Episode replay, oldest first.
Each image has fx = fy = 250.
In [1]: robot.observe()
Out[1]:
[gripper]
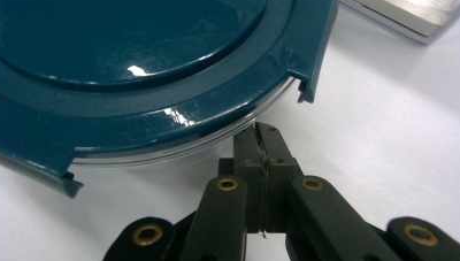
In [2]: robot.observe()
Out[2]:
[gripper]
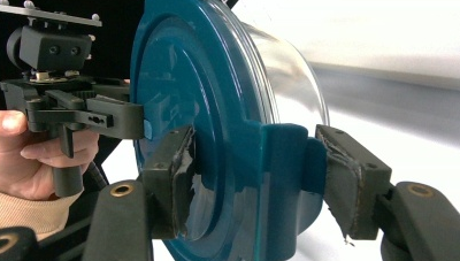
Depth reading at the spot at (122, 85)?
0.249 m
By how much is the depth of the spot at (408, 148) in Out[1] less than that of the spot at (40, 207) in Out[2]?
0.124 m
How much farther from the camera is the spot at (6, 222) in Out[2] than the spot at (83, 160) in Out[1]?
0.188 m
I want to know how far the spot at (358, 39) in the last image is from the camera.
0.255 m
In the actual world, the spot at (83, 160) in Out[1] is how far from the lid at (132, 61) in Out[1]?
0.035 m
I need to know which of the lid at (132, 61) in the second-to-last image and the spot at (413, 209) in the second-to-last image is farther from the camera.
the spot at (413, 209) in the second-to-last image
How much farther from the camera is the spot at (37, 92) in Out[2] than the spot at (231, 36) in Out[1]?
0.093 m
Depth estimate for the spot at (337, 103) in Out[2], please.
0.248 m
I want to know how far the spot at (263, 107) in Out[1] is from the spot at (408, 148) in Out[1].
0.111 m
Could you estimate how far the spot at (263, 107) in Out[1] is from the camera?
0.087 m
